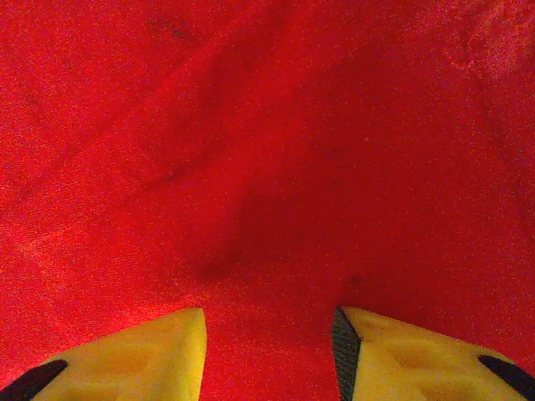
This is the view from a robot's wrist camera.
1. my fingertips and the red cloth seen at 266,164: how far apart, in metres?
roughly 0.046 meters
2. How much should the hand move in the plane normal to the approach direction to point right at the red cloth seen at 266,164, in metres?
0.001 meters left, 0.045 meters up
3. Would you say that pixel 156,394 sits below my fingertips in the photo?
yes
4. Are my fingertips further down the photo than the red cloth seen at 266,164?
yes
